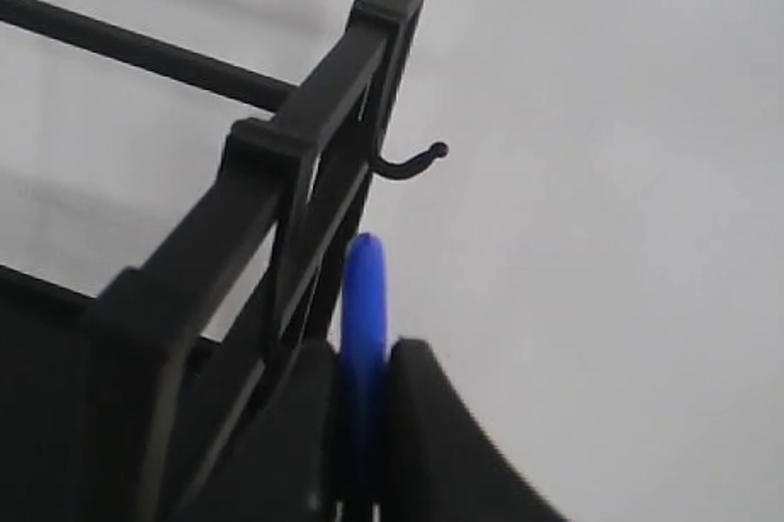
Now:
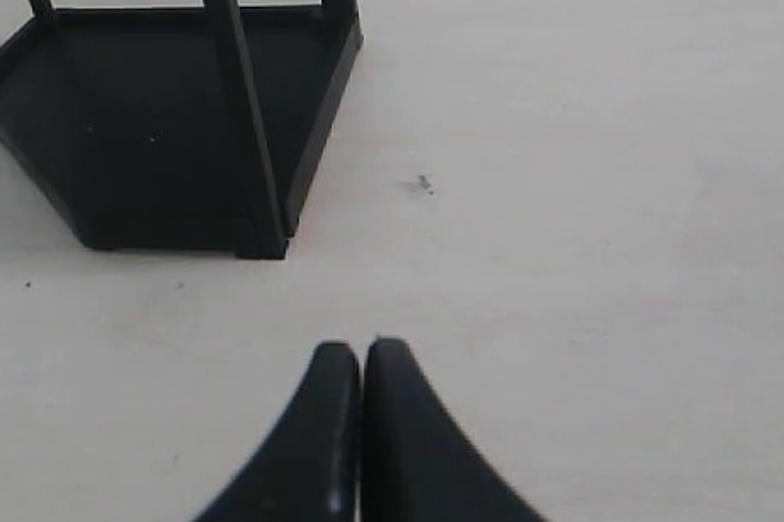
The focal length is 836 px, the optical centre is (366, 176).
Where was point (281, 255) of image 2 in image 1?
out of view
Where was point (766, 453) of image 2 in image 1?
out of view
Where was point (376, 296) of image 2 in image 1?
out of view
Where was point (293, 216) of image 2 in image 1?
out of view
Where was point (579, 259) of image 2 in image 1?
out of view
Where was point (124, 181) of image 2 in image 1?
out of view
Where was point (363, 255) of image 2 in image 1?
out of view
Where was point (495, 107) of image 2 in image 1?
out of view
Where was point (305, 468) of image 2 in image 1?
on the gripper
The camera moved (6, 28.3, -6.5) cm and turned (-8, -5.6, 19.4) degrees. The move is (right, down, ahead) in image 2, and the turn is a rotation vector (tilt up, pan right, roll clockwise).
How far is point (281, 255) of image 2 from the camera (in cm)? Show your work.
Match in image 1: out of view, so can't triangulate
Depth by eye ~ 40.2 cm
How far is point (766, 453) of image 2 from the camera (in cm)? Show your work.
Match in image 1: out of view, so can't triangulate
Depth by eye ~ 29.6 cm
